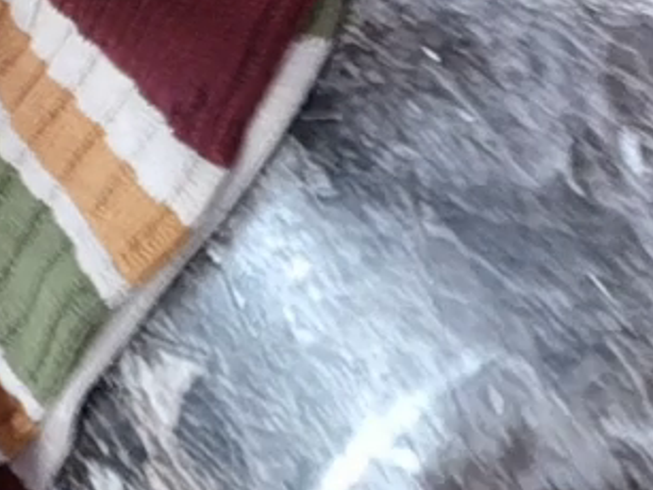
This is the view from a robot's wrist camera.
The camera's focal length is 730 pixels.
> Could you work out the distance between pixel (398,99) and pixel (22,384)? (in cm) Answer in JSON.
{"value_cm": 9.6}
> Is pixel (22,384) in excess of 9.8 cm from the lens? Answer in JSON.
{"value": true}
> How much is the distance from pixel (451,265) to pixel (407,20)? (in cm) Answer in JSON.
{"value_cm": 4.0}
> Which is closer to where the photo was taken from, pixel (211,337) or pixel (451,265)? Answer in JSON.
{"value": "pixel (451,265)"}
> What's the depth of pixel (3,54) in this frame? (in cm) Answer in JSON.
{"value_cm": 14.8}
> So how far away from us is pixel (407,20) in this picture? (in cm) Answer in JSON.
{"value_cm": 11.5}
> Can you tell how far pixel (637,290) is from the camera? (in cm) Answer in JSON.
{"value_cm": 9.7}
